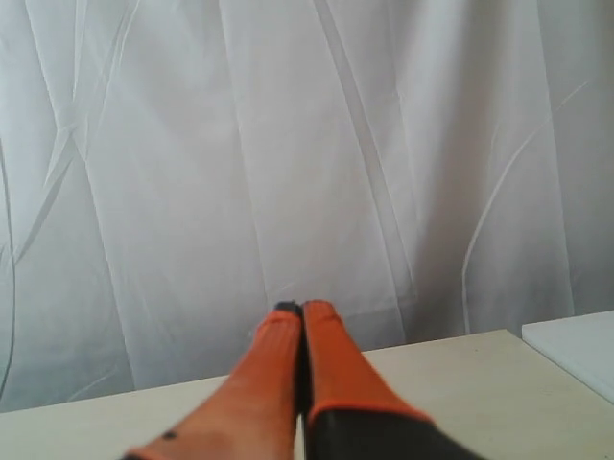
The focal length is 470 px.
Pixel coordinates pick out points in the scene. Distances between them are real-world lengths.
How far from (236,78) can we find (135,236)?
0.979ft

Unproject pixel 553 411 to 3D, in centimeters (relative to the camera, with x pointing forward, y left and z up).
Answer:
(50.8, -26.4, -21.5)

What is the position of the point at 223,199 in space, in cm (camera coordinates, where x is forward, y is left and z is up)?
(76.0, 13.2, 1.7)

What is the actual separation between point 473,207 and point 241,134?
399 mm

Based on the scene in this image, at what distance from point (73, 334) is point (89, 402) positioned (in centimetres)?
15.6

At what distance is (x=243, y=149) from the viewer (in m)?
0.750

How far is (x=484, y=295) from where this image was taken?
32.02 inches

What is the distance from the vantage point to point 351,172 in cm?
76.5

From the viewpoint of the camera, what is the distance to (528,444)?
463 mm

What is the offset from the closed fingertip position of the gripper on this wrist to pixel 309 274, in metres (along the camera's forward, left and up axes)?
(0.666, -0.008, -0.075)

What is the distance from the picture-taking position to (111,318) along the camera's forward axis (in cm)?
78.1

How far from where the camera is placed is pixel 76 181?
0.745 metres

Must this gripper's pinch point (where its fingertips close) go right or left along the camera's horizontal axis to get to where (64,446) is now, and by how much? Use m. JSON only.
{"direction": "left", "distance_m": 0.284}

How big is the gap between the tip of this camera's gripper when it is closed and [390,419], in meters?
0.052

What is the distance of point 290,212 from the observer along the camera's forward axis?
76.9 centimetres

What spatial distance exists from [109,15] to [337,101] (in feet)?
1.192

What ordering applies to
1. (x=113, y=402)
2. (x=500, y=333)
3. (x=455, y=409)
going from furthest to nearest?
(x=500, y=333) → (x=113, y=402) → (x=455, y=409)

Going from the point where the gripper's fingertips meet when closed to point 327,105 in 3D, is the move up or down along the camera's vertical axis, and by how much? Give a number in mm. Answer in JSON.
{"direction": "up", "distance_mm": 197}

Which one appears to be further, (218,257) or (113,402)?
(218,257)

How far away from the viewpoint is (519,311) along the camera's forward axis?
32.34 inches

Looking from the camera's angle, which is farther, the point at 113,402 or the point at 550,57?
the point at 550,57

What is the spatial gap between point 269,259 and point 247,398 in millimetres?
709

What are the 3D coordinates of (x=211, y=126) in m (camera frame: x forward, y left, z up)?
(0.742, 0.147, 0.131)

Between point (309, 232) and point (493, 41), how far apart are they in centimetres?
41.5

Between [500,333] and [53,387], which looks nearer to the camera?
[500,333]

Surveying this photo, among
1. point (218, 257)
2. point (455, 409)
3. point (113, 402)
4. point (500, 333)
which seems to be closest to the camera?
point (455, 409)

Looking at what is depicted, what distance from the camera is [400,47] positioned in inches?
29.01
